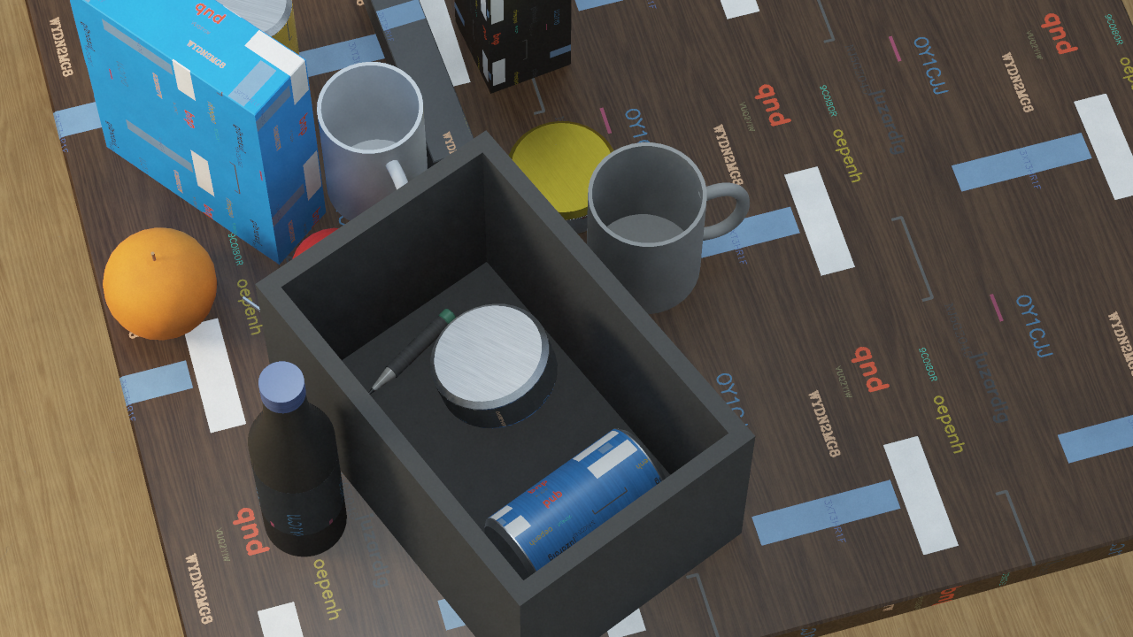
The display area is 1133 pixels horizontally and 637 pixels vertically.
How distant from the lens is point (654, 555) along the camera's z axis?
2.169 meters

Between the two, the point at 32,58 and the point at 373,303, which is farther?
the point at 32,58

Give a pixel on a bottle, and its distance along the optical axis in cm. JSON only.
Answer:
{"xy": [296, 466], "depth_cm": 212.4}

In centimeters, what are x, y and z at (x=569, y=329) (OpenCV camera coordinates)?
(0.2, 0.8, 228.3)

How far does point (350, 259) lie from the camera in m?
2.202

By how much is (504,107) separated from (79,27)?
13.84 inches

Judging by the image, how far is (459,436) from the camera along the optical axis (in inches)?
90.40

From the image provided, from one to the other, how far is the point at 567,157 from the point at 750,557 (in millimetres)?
339

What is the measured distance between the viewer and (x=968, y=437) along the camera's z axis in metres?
2.301

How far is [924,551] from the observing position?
2.261 metres

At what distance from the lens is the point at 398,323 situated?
2.337 m

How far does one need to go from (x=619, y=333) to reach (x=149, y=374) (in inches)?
14.57

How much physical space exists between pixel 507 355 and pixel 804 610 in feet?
0.943

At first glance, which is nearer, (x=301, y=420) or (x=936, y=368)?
(x=301, y=420)

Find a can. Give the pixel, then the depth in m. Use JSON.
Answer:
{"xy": [494, 365], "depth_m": 2.169}

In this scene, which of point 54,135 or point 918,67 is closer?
point 918,67

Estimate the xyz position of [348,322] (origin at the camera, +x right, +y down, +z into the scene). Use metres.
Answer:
(-0.158, 0.003, 2.280)

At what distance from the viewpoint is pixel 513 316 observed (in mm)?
2186

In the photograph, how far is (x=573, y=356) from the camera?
2.315 metres
